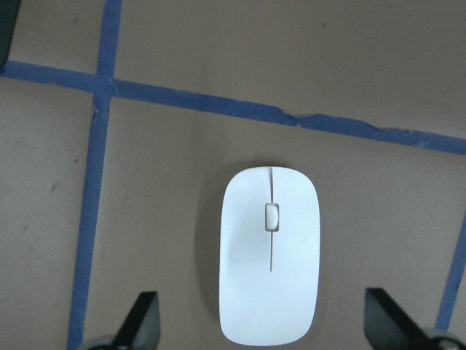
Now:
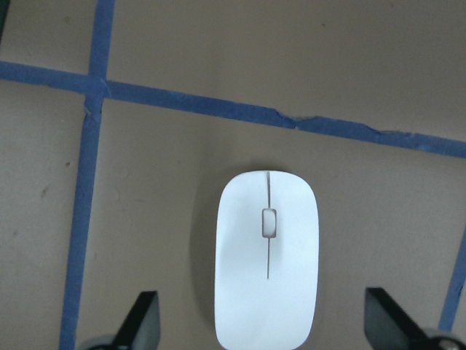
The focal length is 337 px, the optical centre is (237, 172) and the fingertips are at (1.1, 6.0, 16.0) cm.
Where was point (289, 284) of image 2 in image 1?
[291, 278]
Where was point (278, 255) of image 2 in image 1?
[280, 249]
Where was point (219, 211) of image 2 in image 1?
[223, 206]
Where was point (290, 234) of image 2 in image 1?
[292, 228]
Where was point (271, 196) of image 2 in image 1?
[273, 191]
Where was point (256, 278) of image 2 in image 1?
[260, 272]
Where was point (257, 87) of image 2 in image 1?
[260, 85]
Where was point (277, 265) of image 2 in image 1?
[280, 259]
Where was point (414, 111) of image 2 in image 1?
[413, 109]
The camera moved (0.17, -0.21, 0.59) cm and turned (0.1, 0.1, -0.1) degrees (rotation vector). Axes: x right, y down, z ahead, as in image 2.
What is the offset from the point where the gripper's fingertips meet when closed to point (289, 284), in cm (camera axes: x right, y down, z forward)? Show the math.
Same point in image 1: (291, 278)
Lens distortion: small
Corrected for the turn = (291, 278) rotated by (-0.1, -0.1, 0.1) degrees = (290, 279)
Parallax in y = 279 − 284 = -5 px, too small to triangulate
Estimated depth ≈ 19.0 cm
Right of the camera = (x − centre x) × depth ÷ focal length = (289 − 237) × 19.0 ÷ 337 = 2.9 cm
Down from the camera = (y − centre y) × depth ÷ focal length = (284 − 172) × 19.0 ÷ 337 = 6.3 cm
From the fingertips = (right, down, depth) − fingertips = (2.9, 6.3, 19.0) − (1.1, 6.0, 16.0) = (1.8, 0.3, 3.0) cm
Between the fingers? no
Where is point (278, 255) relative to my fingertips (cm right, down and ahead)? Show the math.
Same point in image 1: (280, 249)
Lens distortion: small
Corrected for the turn = (280, 249) rotated by (-0.1, -0.1, 0.1) degrees = (279, 250)
Parallax in y = 250 − 255 = -5 px, too small to triangulate
Estimated depth ≈ 18.7 cm
Right of the camera = (x − centre x) × depth ÷ focal length = (278 − 237) × 18.7 ÷ 337 = 2.3 cm
Down from the camera = (y − centre y) × depth ÷ focal length = (255 − 172) × 18.7 ÷ 337 = 4.6 cm
From the fingertips = (right, down, depth) − fingertips = (2.3, 4.6, 18.7) − (1.1, 6.0, 16.0) = (1.2, -1.4, 2.7) cm
Between the fingers? no
